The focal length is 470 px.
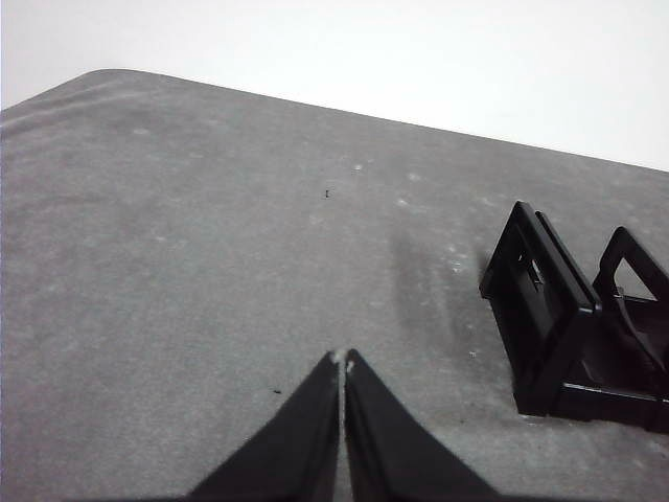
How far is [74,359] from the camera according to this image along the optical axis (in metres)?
0.254

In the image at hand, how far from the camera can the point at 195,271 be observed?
1.087 ft

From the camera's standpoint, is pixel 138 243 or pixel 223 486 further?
pixel 138 243

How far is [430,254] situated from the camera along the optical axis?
0.403 meters

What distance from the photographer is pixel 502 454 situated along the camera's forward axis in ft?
0.815

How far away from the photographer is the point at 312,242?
388 mm

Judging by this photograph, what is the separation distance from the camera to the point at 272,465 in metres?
0.074

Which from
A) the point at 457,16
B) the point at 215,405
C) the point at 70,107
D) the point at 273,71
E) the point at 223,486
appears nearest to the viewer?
the point at 223,486

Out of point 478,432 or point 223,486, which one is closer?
point 223,486

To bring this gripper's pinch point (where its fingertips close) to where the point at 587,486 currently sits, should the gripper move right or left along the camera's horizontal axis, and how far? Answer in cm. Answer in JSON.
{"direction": "right", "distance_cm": 12.3}

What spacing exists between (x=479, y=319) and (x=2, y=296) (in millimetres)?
306

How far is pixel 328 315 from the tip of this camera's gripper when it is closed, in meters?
0.194

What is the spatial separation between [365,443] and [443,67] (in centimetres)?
65.1

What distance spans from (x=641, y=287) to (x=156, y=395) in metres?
0.401

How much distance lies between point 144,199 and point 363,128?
337 mm

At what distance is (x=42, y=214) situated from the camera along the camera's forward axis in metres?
0.358

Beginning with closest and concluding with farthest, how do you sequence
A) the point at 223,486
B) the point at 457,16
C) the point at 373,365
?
1. the point at 223,486
2. the point at 373,365
3. the point at 457,16

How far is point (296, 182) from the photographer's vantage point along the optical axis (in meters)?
0.476

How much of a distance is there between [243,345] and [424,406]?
11.1cm

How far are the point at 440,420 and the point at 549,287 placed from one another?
9.7cm

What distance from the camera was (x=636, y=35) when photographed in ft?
2.007

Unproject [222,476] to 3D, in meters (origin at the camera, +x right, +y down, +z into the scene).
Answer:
(-0.018, 0.034, 0.072)

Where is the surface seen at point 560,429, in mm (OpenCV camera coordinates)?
(123, 100, 268)

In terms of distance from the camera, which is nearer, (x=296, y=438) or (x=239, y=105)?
(x=296, y=438)

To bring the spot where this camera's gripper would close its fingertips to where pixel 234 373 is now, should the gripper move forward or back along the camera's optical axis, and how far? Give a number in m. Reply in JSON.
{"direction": "forward", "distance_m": 0.140}

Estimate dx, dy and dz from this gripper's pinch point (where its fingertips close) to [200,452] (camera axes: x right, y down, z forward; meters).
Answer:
(-0.067, 0.064, 0.098)

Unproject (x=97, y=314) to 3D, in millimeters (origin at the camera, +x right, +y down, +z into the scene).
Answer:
(-145, 37, 283)
